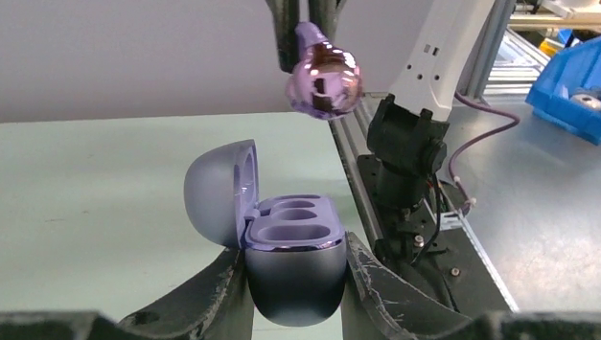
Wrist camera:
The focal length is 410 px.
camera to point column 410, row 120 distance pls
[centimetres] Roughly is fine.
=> That's 46 centimetres.
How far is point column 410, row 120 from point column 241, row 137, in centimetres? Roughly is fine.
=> They're about 31 centimetres apart.
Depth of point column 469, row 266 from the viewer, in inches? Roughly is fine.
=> 19 inches from the camera.
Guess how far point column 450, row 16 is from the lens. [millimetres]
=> About 418 millimetres.
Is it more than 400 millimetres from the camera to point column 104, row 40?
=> yes
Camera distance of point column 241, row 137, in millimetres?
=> I'd estimate 683 millimetres.
